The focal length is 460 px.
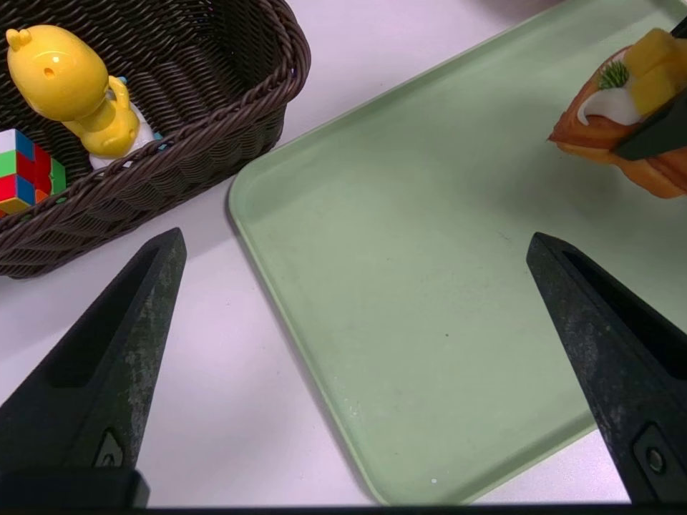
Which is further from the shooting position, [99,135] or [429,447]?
[99,135]

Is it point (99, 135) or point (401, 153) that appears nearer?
point (99, 135)

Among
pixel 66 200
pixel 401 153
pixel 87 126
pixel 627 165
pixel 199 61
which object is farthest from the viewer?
pixel 199 61

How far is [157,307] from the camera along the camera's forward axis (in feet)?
0.33

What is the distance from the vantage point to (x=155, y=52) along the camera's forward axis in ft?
1.27

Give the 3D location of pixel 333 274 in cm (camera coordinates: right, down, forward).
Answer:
(-0.8, 1.2, 32.6)

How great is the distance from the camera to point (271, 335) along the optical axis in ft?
1.04

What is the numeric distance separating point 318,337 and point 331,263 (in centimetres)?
5.3

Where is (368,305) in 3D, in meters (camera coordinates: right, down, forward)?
(0.017, 0.033, 0.315)

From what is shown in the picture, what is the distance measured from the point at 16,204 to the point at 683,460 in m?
0.35

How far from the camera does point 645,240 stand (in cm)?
31.3

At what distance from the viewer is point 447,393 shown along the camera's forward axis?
290 millimetres

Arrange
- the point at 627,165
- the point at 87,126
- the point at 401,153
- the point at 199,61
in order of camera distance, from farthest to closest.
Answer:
the point at 199,61, the point at 401,153, the point at 87,126, the point at 627,165

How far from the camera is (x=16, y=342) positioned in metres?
0.33

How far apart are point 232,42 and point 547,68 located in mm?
252

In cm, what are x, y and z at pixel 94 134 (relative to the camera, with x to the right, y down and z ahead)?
(-16.9, -8.4, 30.4)

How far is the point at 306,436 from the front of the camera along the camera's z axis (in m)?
0.29

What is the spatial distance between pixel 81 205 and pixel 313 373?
0.555 feet

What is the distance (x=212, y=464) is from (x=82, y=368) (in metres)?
0.25

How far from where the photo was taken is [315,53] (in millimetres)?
405

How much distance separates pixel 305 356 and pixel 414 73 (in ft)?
0.81

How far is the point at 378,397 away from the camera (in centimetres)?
29.3

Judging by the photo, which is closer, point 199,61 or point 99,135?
point 99,135
